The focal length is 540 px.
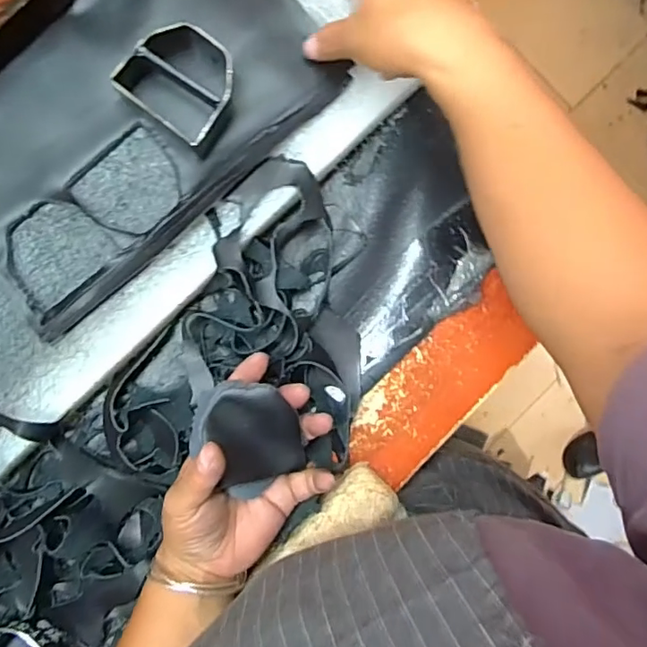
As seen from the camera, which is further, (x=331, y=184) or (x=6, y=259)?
(x=331, y=184)

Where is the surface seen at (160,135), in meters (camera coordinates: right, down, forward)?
(-0.120, -0.138, 0.389)

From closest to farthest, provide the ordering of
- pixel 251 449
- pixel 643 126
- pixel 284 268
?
pixel 251 449
pixel 284 268
pixel 643 126

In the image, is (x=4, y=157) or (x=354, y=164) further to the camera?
(x=354, y=164)

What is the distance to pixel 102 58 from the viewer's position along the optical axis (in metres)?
0.38

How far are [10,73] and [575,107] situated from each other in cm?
155.5

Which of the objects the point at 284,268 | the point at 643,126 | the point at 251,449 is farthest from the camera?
the point at 643,126

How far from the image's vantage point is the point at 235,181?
391 mm

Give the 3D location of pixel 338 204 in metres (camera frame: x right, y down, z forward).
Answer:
(0.012, -0.099, 0.444)

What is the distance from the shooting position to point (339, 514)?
1.298 feet

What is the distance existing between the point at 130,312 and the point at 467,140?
0.26 metres

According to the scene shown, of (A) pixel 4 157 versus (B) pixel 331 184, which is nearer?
(A) pixel 4 157

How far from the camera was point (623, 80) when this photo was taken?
4.919ft

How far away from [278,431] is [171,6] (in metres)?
0.32

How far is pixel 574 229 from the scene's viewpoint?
0.30 meters

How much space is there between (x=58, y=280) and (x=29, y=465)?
0.15 meters

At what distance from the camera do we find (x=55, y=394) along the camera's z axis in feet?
1.27

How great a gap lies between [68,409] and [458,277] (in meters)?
0.31

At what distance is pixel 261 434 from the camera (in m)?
0.36

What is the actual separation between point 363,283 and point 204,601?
0.840 feet

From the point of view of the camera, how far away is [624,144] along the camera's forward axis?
1544 millimetres

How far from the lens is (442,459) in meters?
0.56

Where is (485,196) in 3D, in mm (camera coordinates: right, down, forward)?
(99, -78, 332)
